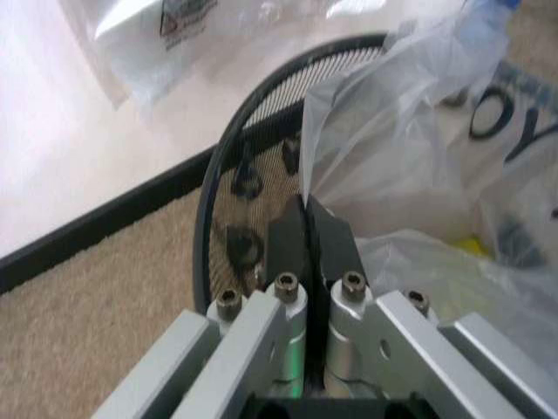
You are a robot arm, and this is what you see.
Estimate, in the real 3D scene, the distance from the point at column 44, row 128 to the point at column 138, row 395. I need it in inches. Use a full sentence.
The real-world distance between the point at column 44, row 128 and the point at column 138, row 395 is approximately 15.2 inches.
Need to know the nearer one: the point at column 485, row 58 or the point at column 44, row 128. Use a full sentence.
In the depth comparison of the point at column 485, row 58 and the point at column 44, row 128, the closer one is the point at column 485, row 58.
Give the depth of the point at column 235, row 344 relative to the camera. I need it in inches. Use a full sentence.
The estimated depth of the point at column 235, row 344 from the camera is 2.7 inches.
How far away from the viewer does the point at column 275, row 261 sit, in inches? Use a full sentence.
Along the camera's viewing axis, the point at column 275, row 261 is 4.0 inches out.
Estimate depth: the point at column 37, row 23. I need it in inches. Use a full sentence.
From where the picture was taken, the point at column 37, row 23 is about 11.0 inches away.
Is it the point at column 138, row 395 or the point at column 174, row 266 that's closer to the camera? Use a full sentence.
Between the point at column 174, row 266 and the point at column 138, row 395, the nearer to the camera turns out to be the point at column 138, row 395.
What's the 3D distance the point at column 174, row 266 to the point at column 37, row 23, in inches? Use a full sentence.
The Euclidean distance from the point at column 174, row 266 to the point at column 37, row 23 measures 10.7 inches.
